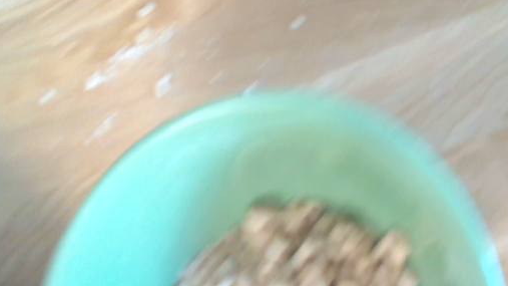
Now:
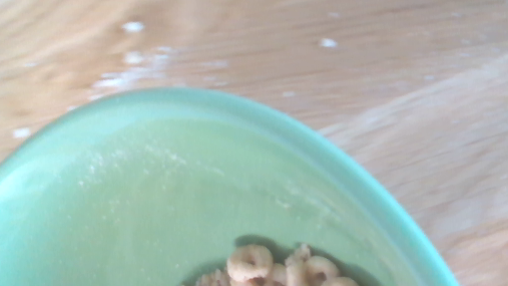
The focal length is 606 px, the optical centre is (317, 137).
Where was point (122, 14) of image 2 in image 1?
[138, 1]
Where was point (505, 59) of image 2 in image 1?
[428, 36]
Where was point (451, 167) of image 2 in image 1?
[386, 117]
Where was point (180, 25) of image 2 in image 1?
[183, 9]
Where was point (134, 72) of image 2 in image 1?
[146, 45]
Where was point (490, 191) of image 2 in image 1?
[415, 135]
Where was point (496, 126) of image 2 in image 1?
[420, 87]
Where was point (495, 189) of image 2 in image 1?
[418, 134]
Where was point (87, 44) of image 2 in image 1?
[109, 23]
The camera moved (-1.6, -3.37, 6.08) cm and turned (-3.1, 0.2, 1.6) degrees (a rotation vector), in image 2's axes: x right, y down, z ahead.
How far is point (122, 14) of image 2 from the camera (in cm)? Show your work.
Same point in image 1: (138, 1)
Lens distortion: small
Corrected for the turn = (138, 1) rotated by (3.1, -0.2, -1.6) degrees = (129, -29)
Disparity in y = -29 − 14 = -43 px
Pixels from centre = -29 − 137 = -166 px
Depth = (focal length × move down − pixels from centre × move ahead) / disparity = (606 × (-3.37) − (-166) × 6.08) / (-43) = (-2042.22 − (-1009.28)) / (-43) = -1032.94 / (-43) = 24.0 cm
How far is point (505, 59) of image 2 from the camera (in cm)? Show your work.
Same point in image 1: (428, 36)
Lens distortion: small
Corrected for the turn = (428, 36) rotated by (3.1, -0.2, -1.6) degrees = (424, -1)
Disparity in x = 424 − 505 = -81 px
Pixels from centre = 424 − 317 = 107 px
Depth = (focal length × move right − pixels from centre × move ahead) / disparity = (606 × (-1.6) − 107 × 6.08) / (-81) = (-969.6 − 650.56) / (-81) = -1620.16 / (-81) = 20.0 cm
